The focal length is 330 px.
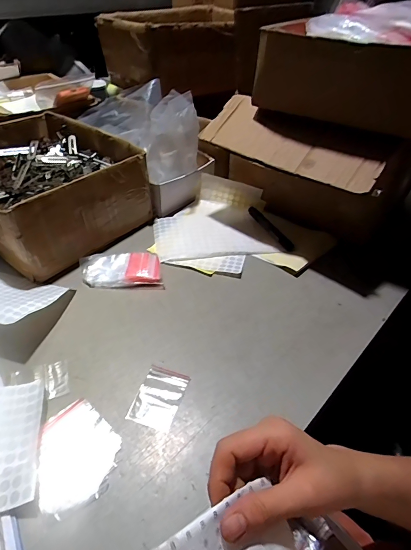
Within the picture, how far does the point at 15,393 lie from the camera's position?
0.362m

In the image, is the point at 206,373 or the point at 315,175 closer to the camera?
the point at 206,373

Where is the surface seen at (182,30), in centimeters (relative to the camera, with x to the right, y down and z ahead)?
(-4.4, -47.9, 66.2)

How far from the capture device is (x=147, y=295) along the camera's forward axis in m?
0.485

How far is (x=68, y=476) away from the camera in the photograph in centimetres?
30.9

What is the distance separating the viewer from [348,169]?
45.0cm

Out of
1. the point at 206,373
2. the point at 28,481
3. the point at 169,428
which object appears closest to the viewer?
the point at 28,481

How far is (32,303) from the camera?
1.411ft

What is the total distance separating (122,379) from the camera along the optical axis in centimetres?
38.8

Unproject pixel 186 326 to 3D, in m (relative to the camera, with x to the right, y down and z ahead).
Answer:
(-0.026, 0.068, 0.446)

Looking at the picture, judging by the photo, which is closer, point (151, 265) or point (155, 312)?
point (155, 312)

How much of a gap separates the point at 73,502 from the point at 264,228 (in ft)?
1.589

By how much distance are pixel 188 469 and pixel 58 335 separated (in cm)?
23.5

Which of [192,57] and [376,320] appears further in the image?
[192,57]

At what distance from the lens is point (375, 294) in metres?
0.502

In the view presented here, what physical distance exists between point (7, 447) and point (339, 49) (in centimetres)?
57.3

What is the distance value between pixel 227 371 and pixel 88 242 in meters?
0.308

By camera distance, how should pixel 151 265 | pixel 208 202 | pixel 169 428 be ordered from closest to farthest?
pixel 169 428, pixel 151 265, pixel 208 202

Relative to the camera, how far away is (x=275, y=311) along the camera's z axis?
1.558 feet

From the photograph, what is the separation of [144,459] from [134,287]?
0.777 feet

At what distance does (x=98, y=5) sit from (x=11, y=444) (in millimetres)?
1026

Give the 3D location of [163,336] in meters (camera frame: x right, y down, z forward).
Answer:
(-0.055, 0.080, 0.432)

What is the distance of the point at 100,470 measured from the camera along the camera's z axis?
31.7cm
